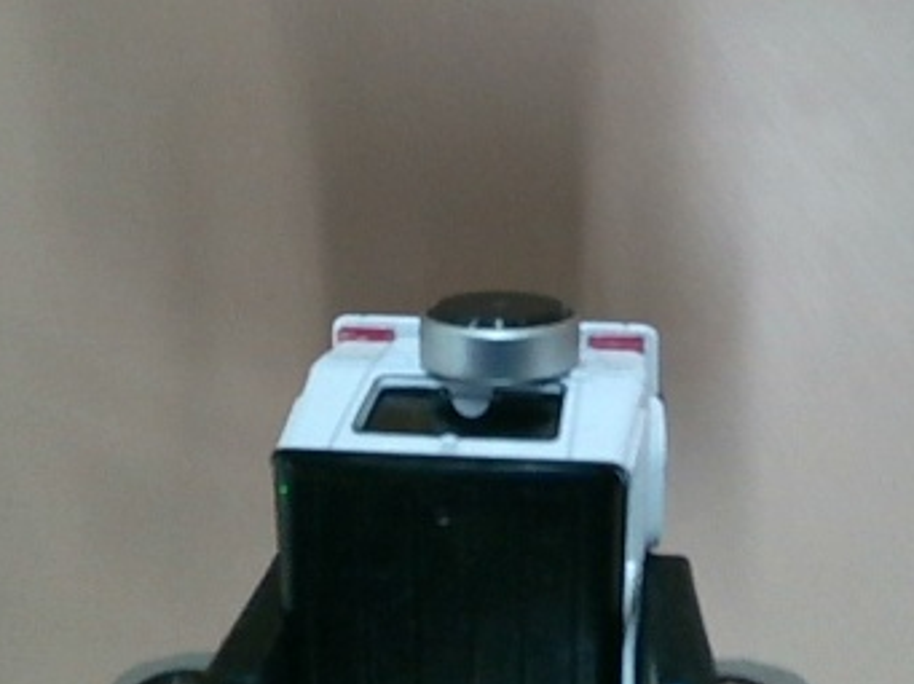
Operator: Find the distance between the round grey knob at (481, 339) and the camera. Give it in cm.
Robot: 13.5 cm.
Operator: What's the grasp width for the round grey knob at (481, 339)? Give it in cm.
Robot: 2.1 cm.
